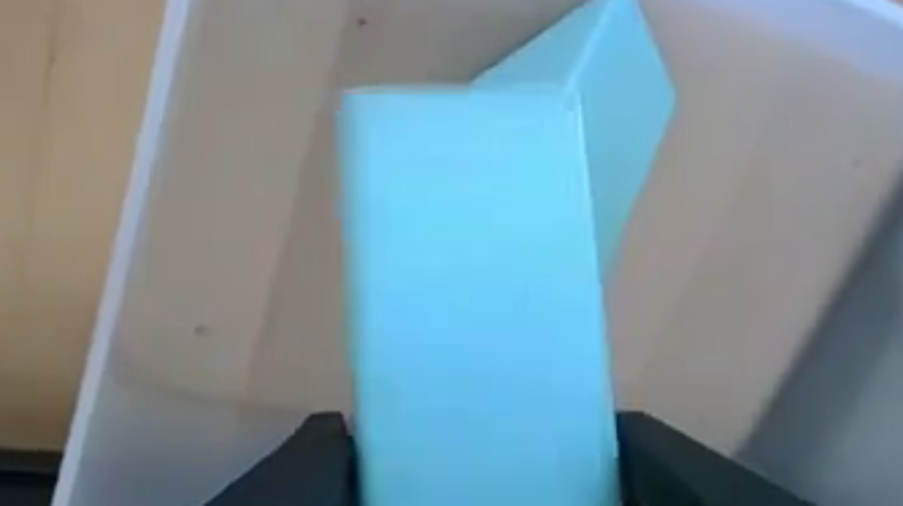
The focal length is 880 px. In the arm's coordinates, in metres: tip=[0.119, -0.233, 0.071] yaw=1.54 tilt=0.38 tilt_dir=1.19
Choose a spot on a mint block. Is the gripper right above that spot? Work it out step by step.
Mint block: pixel (479, 336)
Spot straight below the gripper: (472, 456)
Error right in the image ≈ -0.003 m
Error up in the image ≈ 0.021 m
Image right, in the arm's axes = (cos(yaw), sin(yaw)) = (cos(1.54), sin(1.54)) = (0.031, 1.000)
Image up, in the arm's axes = (-sin(yaw), cos(yaw)) = (-1.000, 0.031)
Move = error right × image right + error up × image up = -0.003 × (0.031, 1.000) + 0.021 × (-1.000, 0.031) = (-0.021, -0.002) m
Goal = tip + move = (0.119, -0.233) + (-0.021, -0.002) = (0.098, -0.235) m
Length of the move = √((-0.021)² + (-0.002)²) = 0.021 m
Lined up (within 0.02 m)? 0.021 ≥ 0.02, so no
